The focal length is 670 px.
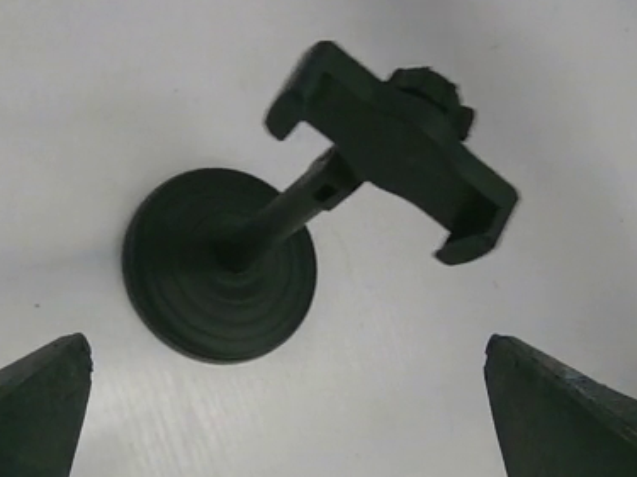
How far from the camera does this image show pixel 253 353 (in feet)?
1.188

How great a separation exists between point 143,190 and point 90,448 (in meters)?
0.141

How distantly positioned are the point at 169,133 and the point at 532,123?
298 mm

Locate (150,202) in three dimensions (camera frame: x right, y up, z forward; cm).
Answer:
(-9.1, 1.9, 35.8)

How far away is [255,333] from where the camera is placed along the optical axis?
1.194ft

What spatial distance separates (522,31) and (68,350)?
522mm

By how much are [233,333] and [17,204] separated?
5.13 inches

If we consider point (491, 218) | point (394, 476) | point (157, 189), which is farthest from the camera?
point (394, 476)

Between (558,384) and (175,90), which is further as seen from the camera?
(175,90)

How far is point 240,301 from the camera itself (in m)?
0.362

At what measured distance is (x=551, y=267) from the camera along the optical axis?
1.641 ft

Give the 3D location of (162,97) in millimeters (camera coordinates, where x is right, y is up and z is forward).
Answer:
(-92, 83, 394)

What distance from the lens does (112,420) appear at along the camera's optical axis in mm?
327

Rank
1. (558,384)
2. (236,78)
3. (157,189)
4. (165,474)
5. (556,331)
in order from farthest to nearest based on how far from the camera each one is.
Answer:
(556,331)
(236,78)
(157,189)
(165,474)
(558,384)

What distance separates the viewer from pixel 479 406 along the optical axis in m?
0.433

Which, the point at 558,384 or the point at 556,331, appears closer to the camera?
the point at 558,384

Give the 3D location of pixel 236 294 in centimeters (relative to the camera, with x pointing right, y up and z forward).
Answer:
(-4.5, -3.1, 36.1)

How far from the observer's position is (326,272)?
0.410 meters

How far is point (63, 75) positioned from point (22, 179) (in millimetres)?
67

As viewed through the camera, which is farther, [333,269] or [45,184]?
[333,269]

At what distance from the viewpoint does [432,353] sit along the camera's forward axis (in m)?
0.429

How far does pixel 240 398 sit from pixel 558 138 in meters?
0.343

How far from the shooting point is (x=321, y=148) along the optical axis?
436 mm
